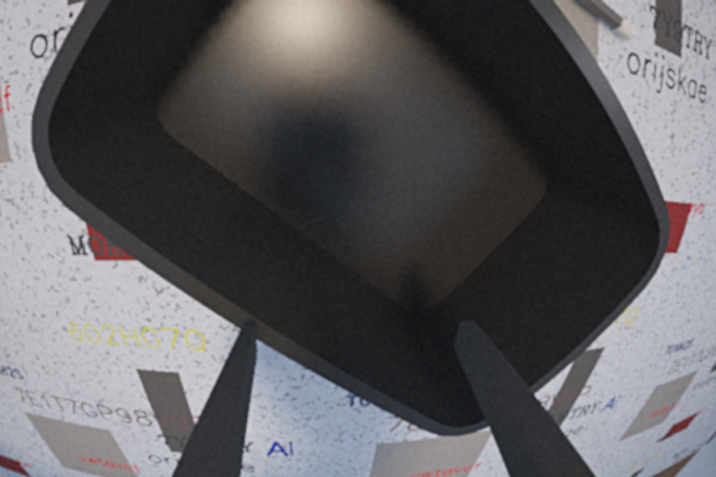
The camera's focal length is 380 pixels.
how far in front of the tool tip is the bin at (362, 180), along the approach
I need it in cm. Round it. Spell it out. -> nine centimetres
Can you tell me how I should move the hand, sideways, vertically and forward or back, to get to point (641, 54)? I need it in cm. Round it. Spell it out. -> right by eighteen centimetres; up by eleven centimetres; forward by nine centimetres
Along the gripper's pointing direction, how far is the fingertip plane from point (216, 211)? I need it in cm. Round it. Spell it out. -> five centimetres
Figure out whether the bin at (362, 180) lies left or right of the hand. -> right
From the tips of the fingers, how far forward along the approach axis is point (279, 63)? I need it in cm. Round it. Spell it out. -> nine centimetres
